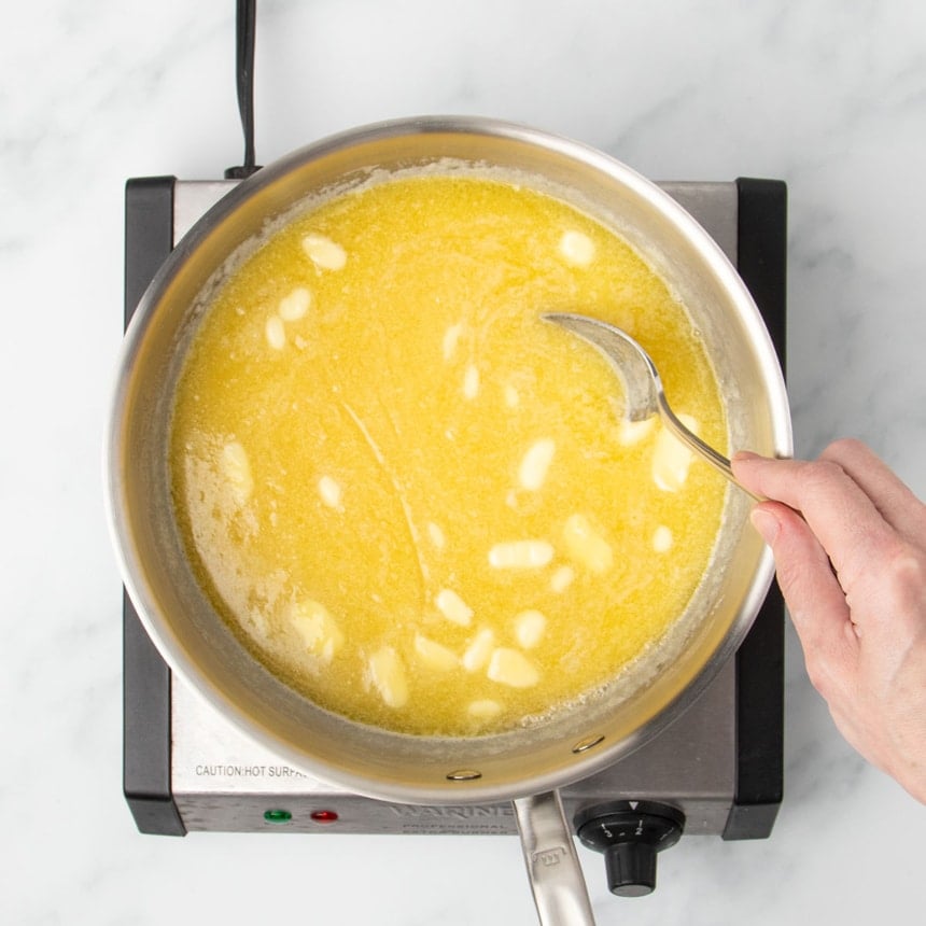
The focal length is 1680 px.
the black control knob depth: 653 millimetres
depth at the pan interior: 638 millimetres
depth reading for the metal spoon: 628 millimetres
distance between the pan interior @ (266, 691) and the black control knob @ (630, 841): 153 millimetres
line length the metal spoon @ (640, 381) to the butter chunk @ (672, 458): 32 millimetres
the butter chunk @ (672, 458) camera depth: 635 millimetres
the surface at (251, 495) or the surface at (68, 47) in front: the surface at (251, 495)
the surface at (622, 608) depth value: 640 millimetres
